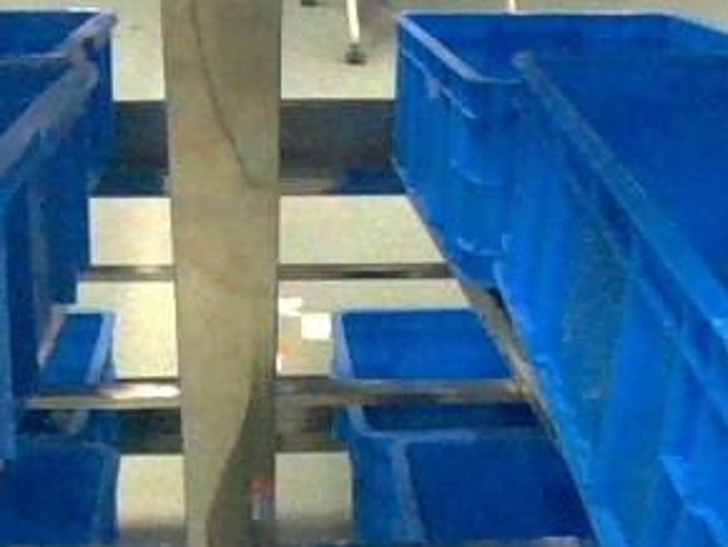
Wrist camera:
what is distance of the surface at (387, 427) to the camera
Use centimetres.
114.1 centimetres, roughly.
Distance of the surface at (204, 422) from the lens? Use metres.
Close to 0.402 metres.
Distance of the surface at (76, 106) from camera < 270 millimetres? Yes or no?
no
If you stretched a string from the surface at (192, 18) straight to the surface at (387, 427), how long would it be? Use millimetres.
Around 870 millimetres, point to point.
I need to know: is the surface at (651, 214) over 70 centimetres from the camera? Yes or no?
no
